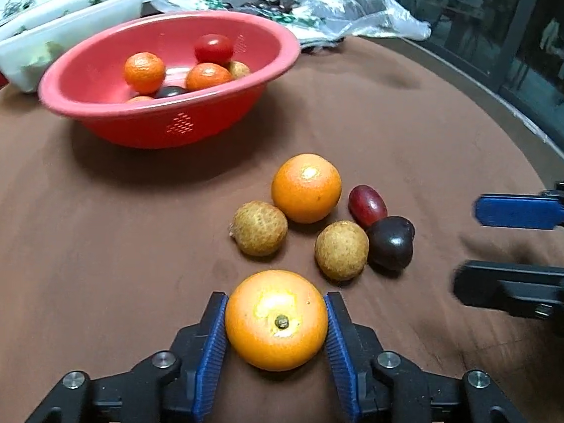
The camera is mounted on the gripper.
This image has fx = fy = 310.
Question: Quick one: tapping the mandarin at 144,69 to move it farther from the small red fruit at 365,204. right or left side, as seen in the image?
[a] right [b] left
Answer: a

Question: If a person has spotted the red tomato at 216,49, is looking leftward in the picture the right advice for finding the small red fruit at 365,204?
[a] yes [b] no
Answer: b

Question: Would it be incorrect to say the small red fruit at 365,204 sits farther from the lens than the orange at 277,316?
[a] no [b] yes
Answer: a

